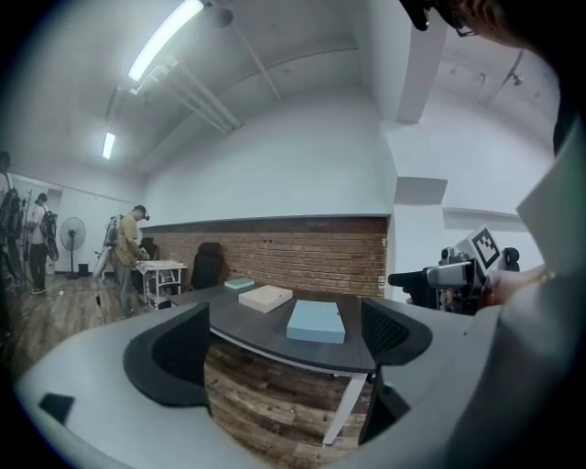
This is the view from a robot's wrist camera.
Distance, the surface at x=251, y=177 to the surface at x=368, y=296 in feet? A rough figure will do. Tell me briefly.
The distance is about 5 feet.

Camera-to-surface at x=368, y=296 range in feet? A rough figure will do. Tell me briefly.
Around 3 feet.

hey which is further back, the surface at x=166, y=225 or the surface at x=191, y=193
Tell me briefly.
I'd go with the surface at x=166, y=225.

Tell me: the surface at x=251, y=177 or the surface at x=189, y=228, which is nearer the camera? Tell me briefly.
The closer one is the surface at x=251, y=177.

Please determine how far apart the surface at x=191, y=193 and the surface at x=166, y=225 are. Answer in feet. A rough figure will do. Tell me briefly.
4 feet

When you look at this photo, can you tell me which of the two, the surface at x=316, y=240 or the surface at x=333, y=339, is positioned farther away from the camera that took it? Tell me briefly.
The farther one is the surface at x=316, y=240.

